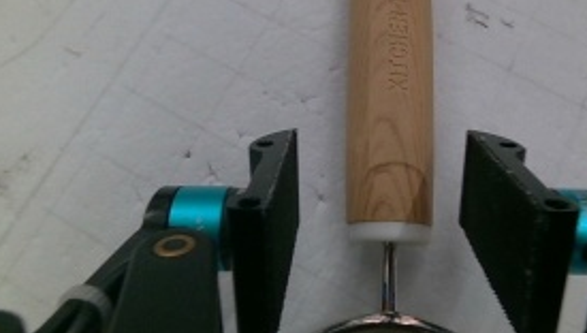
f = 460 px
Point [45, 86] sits 139 mm from the camera.
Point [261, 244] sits 73 mm from the camera.
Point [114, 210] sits 130 mm from the camera.
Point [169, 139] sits 133 mm from the camera.
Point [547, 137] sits 127 mm from the camera.
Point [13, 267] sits 128 mm from the camera.
